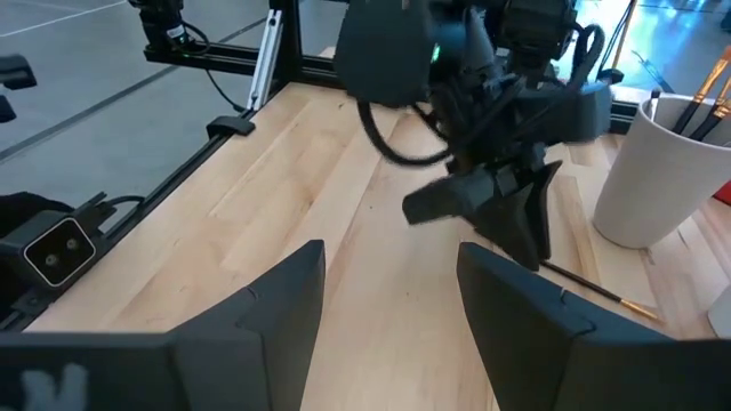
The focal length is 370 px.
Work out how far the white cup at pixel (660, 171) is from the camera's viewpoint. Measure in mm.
The z-distance from the camera to the white cup at pixel (660, 171) is 294 mm.
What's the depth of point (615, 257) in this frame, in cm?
Point (615, 257) appears at a camera distance of 34.4 cm.
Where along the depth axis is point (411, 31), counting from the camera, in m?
In this image, the depth of point (411, 31) is roughly 0.195 m.
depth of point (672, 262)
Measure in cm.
Point (672, 262) sits 34.2 cm from the camera.
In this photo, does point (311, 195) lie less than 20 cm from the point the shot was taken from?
no
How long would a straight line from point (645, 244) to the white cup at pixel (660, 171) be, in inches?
distance from point (645, 244) to the white cup at pixel (660, 171) is roughly 3.4 in
